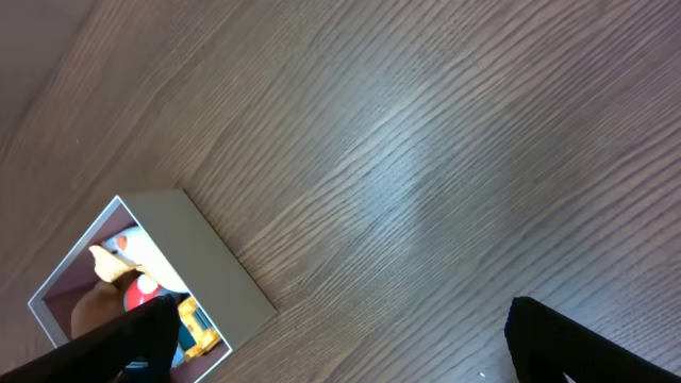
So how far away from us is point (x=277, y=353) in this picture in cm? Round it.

41 centimetres

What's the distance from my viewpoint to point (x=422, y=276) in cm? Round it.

35 centimetres

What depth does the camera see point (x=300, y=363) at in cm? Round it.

40 centimetres

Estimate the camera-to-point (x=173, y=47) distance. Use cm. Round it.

42 centimetres

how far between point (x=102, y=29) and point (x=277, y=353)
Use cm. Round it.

47 centimetres

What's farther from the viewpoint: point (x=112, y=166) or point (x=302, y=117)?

point (x=112, y=166)

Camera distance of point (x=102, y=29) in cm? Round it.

45 centimetres

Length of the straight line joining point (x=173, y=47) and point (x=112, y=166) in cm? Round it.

18 centimetres

